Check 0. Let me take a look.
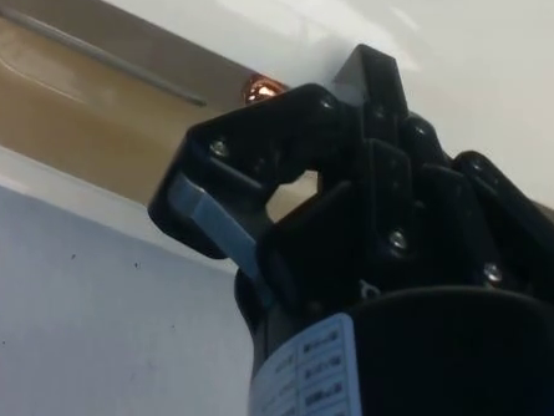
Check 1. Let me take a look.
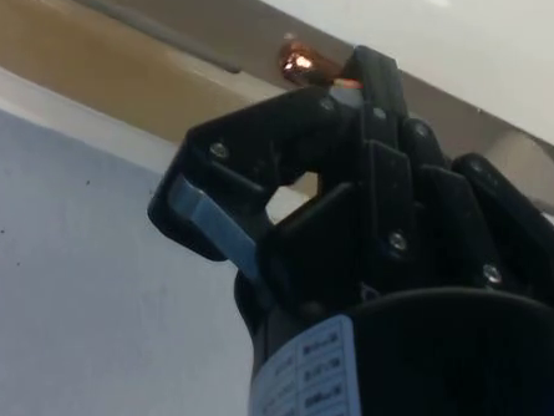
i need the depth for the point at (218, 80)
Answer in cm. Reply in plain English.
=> 52.3cm from the camera.
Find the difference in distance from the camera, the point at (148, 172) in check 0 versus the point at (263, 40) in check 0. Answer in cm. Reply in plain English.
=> Estimated 20.0cm.
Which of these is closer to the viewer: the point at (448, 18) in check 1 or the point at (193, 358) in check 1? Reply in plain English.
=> The point at (448, 18) in check 1 is in front.
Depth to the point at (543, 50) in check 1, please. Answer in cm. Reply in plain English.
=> Maybe 27.8cm.
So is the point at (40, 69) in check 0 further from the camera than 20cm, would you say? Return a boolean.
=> True
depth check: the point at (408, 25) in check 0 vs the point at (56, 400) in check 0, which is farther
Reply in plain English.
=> The point at (56, 400) in check 0 is farther.
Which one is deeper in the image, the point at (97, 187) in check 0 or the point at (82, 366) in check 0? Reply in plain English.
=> the point at (82, 366) in check 0
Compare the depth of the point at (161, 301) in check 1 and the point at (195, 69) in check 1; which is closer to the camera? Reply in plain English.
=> Going with the point at (195, 69) in check 1.
